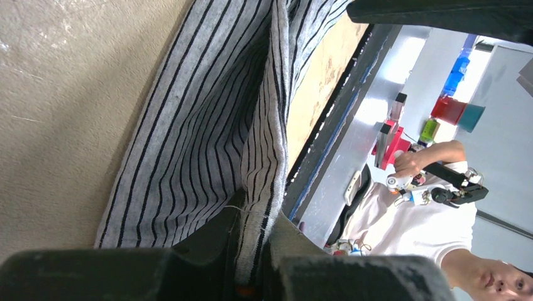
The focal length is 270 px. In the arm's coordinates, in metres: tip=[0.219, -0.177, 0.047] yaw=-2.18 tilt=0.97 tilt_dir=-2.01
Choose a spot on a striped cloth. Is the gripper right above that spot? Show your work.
Striped cloth: pixel (206, 150)
Spot straight below the gripper: (231, 182)
Gap right in the image ≈ -0.005 m
Gap up in the image ≈ 0.021 m
Image right, in the arm's axes = (cos(yaw), sin(yaw)) = (cos(-2.18), sin(-2.18)) = (-0.572, -0.820)
Image up, in the arm's axes = (-sin(yaw), cos(yaw)) = (0.820, -0.572)
Move = gap right · image right + gap up · image up = -0.005 · (-0.572, -0.820) + 0.021 · (0.820, -0.572) = (0.020, -0.008) m
Target = tip + move = (0.219, -0.177) + (0.020, -0.008) = (0.239, -0.185) m
Length of the move = √(0.020² + (-0.008)²) = 0.022 m
Lined up (within 0.02 m)? 0.022 ≥ 0.02, so no
